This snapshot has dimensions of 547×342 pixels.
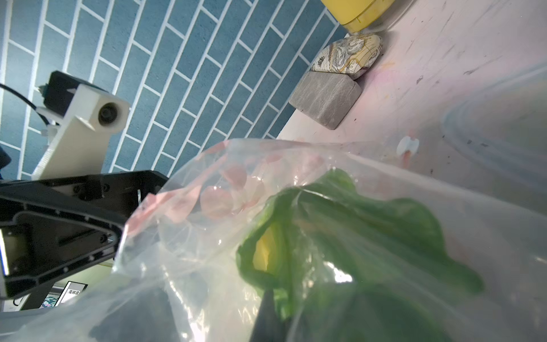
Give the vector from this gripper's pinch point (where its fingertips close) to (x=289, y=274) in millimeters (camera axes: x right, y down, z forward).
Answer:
(7, 6, 26)

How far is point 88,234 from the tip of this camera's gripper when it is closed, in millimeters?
142

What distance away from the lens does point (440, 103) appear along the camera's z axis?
0.558 ft

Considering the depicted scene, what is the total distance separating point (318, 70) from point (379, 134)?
0.654 feet

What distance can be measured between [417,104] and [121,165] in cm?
63.0

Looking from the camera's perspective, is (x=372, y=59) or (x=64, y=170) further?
(x=372, y=59)

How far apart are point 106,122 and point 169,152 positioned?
15.32 inches

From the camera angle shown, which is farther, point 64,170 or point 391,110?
point 391,110

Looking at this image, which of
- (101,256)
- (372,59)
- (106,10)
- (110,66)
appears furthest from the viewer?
(110,66)

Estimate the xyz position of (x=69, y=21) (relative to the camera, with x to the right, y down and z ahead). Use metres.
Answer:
(-0.390, -0.274, 0.362)

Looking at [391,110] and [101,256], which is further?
[391,110]

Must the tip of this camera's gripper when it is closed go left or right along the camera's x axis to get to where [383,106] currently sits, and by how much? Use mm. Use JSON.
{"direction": "right", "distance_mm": 125}

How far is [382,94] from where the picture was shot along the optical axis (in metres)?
0.234

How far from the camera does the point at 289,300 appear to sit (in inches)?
3.05

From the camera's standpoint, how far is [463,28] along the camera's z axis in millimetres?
182

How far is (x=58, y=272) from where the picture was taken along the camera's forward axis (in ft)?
0.409

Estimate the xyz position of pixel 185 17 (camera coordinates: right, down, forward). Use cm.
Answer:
(-18.3, -30.0, 38.4)

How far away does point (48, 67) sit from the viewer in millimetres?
386

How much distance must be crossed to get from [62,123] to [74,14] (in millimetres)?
395

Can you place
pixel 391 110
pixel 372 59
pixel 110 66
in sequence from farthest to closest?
pixel 110 66 → pixel 372 59 → pixel 391 110

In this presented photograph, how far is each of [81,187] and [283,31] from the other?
0.445 m

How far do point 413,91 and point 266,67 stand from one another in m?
0.342

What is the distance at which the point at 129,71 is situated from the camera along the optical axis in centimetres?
41.2

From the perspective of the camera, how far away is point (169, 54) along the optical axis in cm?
41.0

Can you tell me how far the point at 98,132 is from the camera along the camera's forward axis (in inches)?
6.03

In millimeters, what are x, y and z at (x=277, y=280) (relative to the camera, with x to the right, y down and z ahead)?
(1, 59, 119)
